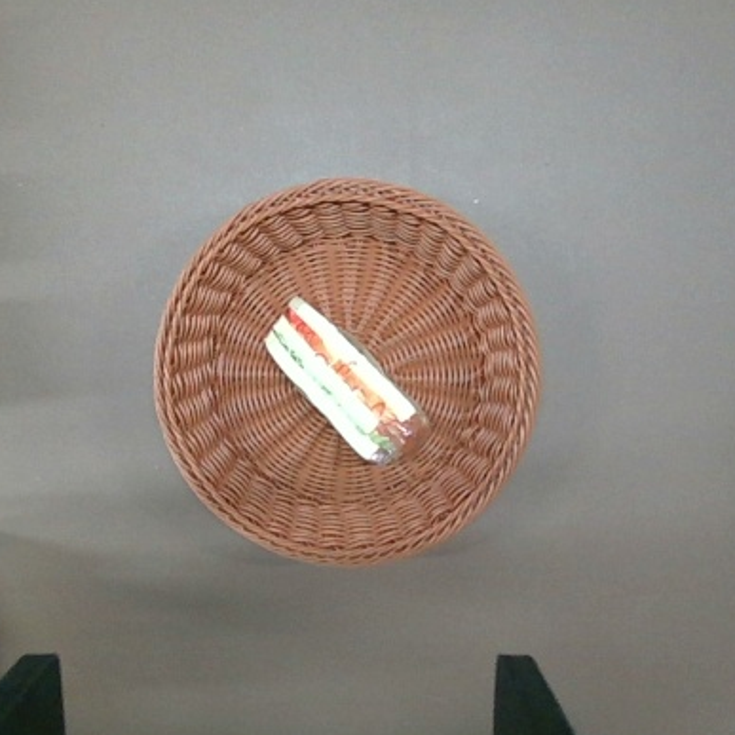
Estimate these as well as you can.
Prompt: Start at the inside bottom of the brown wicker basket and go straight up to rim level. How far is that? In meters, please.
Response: about 0.044 m

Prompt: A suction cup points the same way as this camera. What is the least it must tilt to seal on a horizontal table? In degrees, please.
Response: about 5 deg

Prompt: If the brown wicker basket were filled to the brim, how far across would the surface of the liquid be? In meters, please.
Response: about 0.274 m

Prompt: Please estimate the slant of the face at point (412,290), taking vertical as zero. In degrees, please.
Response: about 88 deg

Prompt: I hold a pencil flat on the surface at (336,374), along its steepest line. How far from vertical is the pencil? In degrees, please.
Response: about 53 deg

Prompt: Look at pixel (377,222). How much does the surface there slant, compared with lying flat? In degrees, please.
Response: about 64 deg

